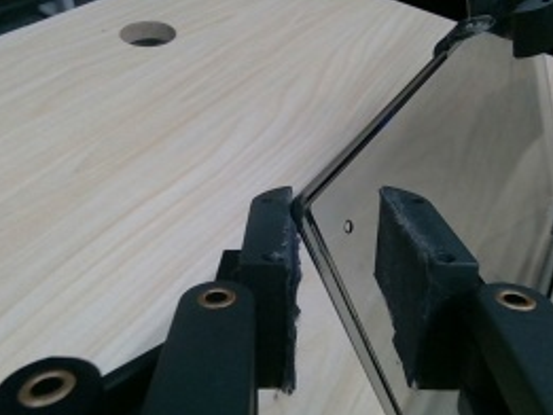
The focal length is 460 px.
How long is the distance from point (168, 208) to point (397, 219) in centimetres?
20.9

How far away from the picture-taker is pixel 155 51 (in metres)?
0.399

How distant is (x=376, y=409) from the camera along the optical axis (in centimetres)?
20.8

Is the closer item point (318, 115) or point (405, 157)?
point (405, 157)

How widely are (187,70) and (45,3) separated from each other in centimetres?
177.8

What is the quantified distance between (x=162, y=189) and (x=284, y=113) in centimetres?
11.8

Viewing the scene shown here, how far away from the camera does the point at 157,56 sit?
0.394 metres

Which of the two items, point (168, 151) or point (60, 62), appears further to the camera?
point (60, 62)

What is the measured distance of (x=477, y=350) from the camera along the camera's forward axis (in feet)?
0.226

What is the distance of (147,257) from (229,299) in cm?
19.5

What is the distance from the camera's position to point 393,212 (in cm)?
9.3

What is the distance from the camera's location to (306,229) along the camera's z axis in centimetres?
9.3

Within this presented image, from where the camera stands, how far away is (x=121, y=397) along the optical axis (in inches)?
2.48

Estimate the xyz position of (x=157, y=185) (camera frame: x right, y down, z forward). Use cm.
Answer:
(-7.4, -1.4, 29.2)

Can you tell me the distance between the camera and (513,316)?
6.4cm

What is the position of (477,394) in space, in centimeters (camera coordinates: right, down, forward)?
(3.1, 2.9, 7.0)

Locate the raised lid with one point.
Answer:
(471, 142)

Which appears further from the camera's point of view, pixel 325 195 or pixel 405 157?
pixel 405 157
